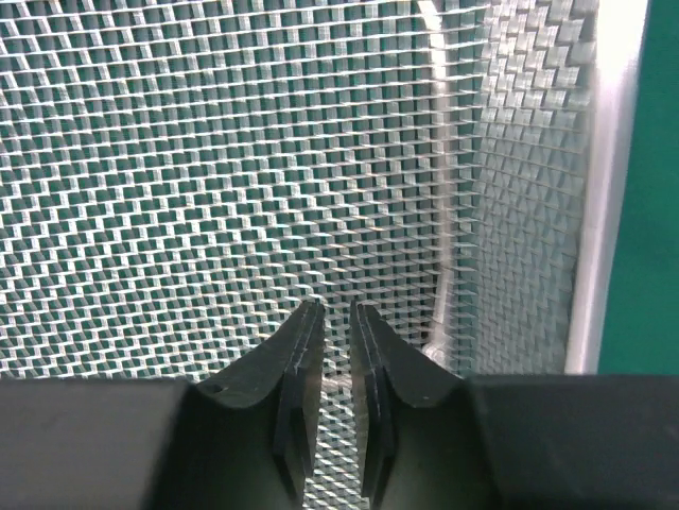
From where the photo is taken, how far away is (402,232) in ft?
0.532

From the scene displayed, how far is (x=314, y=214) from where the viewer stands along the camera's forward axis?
15.8 cm

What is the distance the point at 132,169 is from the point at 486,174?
125mm

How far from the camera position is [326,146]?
0.491ft

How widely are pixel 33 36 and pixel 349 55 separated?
4.03 inches

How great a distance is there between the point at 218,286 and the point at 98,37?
0.093 metres

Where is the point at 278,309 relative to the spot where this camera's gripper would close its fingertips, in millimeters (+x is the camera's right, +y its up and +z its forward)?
(-21, -4, 19)

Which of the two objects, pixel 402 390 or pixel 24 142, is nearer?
pixel 402 390

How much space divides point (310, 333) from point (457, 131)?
9.2 centimetres

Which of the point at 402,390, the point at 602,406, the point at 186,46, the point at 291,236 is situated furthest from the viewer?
the point at 291,236

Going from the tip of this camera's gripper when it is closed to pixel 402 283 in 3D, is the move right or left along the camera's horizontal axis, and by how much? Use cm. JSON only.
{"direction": "right", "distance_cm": 2.9}

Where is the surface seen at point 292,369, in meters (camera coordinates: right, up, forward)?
(-0.009, -0.023, 0.084)

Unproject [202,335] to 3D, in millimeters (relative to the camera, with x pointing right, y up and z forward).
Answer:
(-54, -33, 167)

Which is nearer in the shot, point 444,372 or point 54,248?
point 444,372

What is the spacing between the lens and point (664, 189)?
161mm

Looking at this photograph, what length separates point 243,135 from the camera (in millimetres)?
147

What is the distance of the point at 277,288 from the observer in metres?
0.165

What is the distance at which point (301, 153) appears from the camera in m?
0.150

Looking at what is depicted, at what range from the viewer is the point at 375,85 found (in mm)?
143

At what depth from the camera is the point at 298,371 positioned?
8.3 centimetres

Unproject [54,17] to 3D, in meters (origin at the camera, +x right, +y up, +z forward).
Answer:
(-0.090, 0.075, 0.131)

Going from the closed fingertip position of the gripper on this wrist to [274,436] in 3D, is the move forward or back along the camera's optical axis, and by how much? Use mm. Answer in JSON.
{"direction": "back", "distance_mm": 102}

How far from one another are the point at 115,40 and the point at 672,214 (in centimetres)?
21.5

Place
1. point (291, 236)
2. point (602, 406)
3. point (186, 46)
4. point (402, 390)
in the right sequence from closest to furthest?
point (602, 406), point (402, 390), point (186, 46), point (291, 236)

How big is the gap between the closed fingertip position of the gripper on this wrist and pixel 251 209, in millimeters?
45

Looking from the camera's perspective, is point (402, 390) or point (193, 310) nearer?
point (402, 390)

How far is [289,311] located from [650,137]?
152 millimetres
